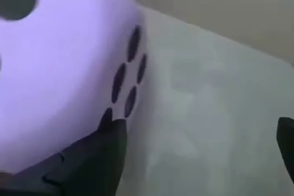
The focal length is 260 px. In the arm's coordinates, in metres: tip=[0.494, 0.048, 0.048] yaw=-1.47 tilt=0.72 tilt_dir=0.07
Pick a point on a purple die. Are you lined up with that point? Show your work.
Purple die: at (21, 54)
Going straight down, the gripper lands at: (192, 142)
Offset right in the image ≈ -0.058 m
Offset up in the image ≈ 0.015 m
Image right, in the arm's axes = (cos(yaw), sin(yaw)) = (cos(-1.47), sin(-1.47)) = (0.101, -0.995)
Image up, in the arm's axes = (-sin(yaw), cos(yaw)) = (0.995, 0.101)
Move = offset right * image right + offset up * image up = -0.058 * (0.101, -0.995) + 0.015 * (0.995, 0.101) = (0.009, 0.059) m
Target = tip + move = (0.494, 0.048) + (0.009, 0.059) = (0.503, 0.107) m
Distance to move = sqrt(0.009^2 + 0.059^2) = 0.060 m
Lined up (within 0.02 m)? 0.060 >= 0.02, so no
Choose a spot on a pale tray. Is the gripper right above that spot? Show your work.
Pale tray: at (263, 6)
Going straight down, the gripper lands at: (192, 142)
Offset right in the image ≈ 0.039 m
Offset up in the image ≈ 0.070 m
Image right, in the arm's axes = (cos(yaw), sin(yaw)) = (cos(-1.47), sin(-1.47)) = (0.101, -0.995)
Image up, in the arm's axes = (-sin(yaw), cos(yaw)) = (0.995, 0.101)
Move = offset right * image right + offset up * image up = 0.039 * (0.101, -0.995) + 0.070 * (0.995, 0.101) = (0.074, -0.032) m
Target = tip + move = (0.494, 0.048) + (0.074, -0.032) = (0.568, 0.016) m
Distance to move = sqrt(0.074^2 + (-0.032)^2) = 0.081 m
Lined up (within 0.02 m)? 0.081 >= 0.02, so no
